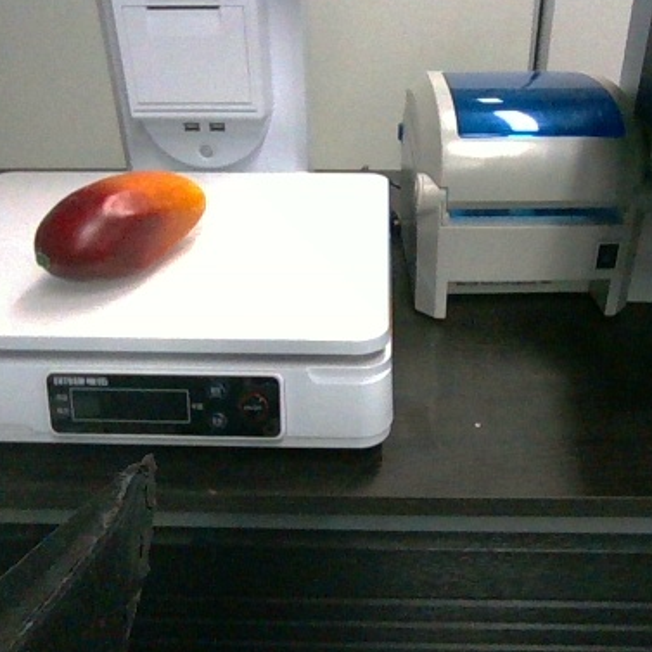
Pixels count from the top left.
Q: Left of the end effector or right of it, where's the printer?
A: That's right.
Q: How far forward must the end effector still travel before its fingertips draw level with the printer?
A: Around 0.428 meters to go.
